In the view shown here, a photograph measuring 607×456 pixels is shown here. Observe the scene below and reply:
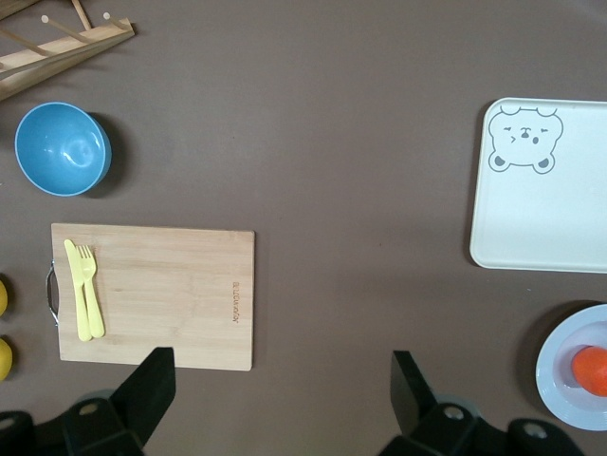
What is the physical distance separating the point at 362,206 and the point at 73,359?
0.555 m

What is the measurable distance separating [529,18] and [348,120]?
308 millimetres

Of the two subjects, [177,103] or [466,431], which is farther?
[177,103]

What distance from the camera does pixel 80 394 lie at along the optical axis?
646 millimetres

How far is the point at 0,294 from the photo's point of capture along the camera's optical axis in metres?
0.595

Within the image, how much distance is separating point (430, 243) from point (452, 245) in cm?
3.8

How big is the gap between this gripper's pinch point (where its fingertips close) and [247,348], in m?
0.479

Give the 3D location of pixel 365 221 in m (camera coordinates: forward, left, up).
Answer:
(0.595, -0.096, 0.016)

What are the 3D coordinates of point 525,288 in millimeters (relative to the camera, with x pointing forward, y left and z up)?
(608, -366, -94)

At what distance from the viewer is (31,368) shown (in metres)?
0.640

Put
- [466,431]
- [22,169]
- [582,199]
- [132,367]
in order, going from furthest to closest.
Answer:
1. [132,367]
2. [582,199]
3. [22,169]
4. [466,431]

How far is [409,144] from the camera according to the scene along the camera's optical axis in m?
0.576

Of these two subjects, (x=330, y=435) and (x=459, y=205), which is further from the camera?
(x=330, y=435)

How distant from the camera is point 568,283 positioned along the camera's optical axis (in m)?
0.605

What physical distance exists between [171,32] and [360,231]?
424mm

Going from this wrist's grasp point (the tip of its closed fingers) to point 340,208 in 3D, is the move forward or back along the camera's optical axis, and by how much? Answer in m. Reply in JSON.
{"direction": "forward", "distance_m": 0.428}

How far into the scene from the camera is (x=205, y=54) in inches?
22.07

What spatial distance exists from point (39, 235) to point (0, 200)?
0.081 m

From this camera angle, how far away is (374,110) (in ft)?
1.869

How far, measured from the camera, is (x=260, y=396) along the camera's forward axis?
641 millimetres

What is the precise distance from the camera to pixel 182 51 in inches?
22.05

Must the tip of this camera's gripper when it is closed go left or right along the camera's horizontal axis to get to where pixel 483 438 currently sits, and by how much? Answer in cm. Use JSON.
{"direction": "right", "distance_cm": 5.9}

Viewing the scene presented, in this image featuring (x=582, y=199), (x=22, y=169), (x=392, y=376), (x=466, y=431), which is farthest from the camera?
(x=582, y=199)

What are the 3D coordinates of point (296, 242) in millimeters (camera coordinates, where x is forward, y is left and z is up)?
(601, 16, -17)

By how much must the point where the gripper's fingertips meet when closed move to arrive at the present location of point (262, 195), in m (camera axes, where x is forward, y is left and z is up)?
(0.426, 0.061, 0.121)

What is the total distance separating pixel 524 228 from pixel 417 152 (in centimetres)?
21.5

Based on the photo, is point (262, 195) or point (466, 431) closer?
point (466, 431)
